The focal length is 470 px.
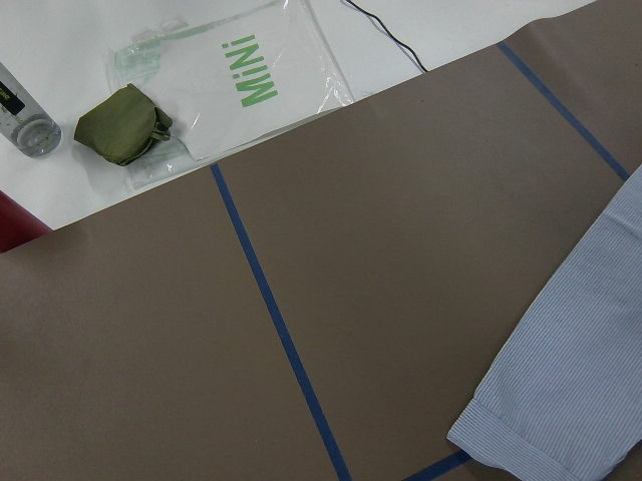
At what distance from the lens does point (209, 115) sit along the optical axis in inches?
28.92

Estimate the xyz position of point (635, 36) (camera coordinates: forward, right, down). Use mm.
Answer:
(587, 398, -263)

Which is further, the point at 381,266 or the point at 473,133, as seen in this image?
the point at 473,133

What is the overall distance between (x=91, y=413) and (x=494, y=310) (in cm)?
40.3

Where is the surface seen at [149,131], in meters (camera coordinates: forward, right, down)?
(0.690, -0.253, -0.165)

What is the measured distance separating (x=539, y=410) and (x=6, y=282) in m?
0.57

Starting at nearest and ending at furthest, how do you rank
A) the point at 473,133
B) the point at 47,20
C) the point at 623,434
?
the point at 623,434
the point at 473,133
the point at 47,20

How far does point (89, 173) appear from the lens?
0.71 meters

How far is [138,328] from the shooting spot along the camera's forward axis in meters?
0.48

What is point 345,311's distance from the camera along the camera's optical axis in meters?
0.47

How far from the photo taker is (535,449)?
39.4cm

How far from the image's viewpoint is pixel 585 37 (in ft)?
1.95

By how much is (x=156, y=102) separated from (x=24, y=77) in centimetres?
27.0

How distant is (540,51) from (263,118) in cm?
39.3

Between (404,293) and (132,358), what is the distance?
0.925 ft

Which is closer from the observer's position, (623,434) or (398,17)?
(623,434)

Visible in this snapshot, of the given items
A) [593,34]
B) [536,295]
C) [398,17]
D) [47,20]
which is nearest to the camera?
[536,295]

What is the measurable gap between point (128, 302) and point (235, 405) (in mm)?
164

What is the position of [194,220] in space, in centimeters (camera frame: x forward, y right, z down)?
(53.4, -14.6, -2.6)

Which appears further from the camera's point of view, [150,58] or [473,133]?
[150,58]

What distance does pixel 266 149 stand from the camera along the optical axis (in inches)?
22.38

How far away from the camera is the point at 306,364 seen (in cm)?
45.1

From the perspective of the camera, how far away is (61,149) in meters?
0.73
